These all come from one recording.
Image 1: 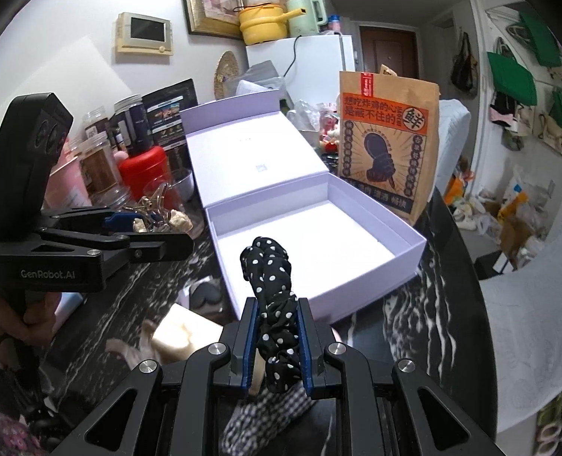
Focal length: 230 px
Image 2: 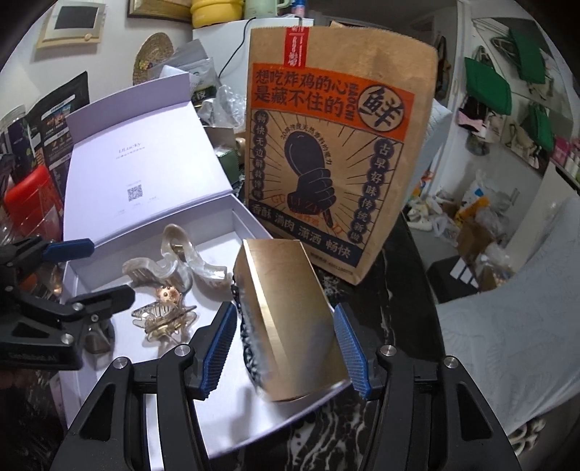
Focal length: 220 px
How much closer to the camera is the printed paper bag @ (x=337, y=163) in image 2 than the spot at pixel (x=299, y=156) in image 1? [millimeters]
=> 238 mm
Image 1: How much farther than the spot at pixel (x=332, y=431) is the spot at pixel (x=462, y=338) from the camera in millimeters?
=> 40 mm
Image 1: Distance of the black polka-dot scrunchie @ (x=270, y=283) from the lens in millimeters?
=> 117 mm
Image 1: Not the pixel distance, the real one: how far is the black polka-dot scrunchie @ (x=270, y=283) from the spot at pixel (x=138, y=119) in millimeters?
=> 404 mm
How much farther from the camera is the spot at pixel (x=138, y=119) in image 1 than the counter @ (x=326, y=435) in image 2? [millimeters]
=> 205 mm
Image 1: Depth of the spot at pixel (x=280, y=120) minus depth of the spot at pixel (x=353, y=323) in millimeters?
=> 245 mm
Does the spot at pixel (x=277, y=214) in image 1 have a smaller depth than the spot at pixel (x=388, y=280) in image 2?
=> No
